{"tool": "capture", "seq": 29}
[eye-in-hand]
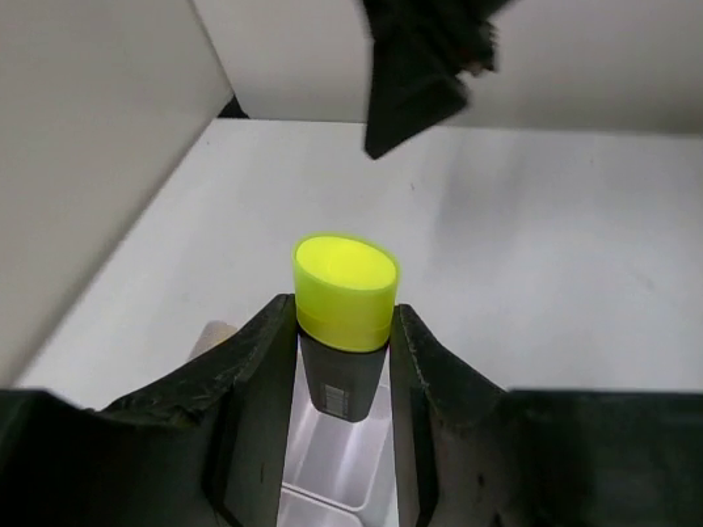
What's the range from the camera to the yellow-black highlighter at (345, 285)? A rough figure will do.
It's about 13 cm away.
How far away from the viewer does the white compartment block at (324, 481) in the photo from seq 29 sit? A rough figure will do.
The white compartment block at (324, 481) in the photo from seq 29 sits about 43 cm away.
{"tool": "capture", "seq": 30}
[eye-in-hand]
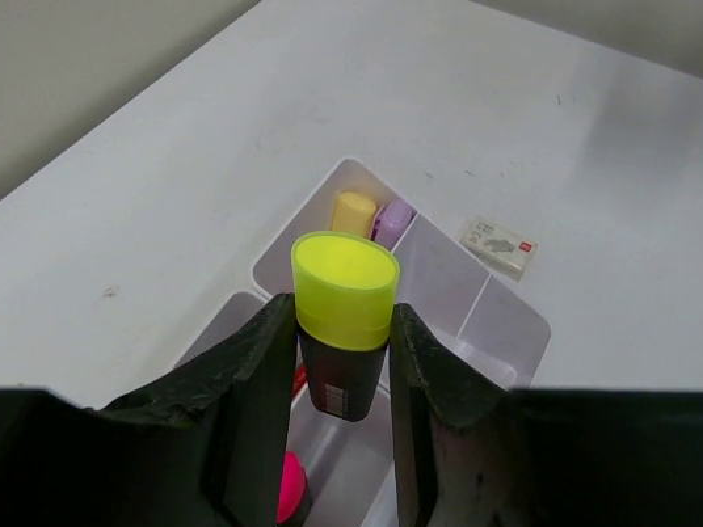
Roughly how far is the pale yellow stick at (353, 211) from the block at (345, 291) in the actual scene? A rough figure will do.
Roughly 17 cm.
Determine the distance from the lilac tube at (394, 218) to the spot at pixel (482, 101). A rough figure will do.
That's roughly 29 cm.
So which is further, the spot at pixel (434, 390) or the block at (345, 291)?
Looks like the block at (345, 291).
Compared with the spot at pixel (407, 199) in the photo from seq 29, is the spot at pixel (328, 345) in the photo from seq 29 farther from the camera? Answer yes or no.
no
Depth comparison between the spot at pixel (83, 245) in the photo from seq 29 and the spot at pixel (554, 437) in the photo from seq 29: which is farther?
The spot at pixel (83, 245) in the photo from seq 29 lies farther out.
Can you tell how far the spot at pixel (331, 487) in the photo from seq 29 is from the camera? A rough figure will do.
43 cm, roughly.
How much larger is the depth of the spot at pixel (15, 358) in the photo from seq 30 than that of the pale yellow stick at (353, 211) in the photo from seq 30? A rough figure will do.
That's about 7 cm.
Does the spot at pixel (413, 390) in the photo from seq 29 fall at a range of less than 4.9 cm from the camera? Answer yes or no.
no
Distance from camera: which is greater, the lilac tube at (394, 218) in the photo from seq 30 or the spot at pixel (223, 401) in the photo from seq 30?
It would be the lilac tube at (394, 218) in the photo from seq 30.
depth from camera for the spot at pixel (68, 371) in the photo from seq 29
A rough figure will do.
That's 57 cm.
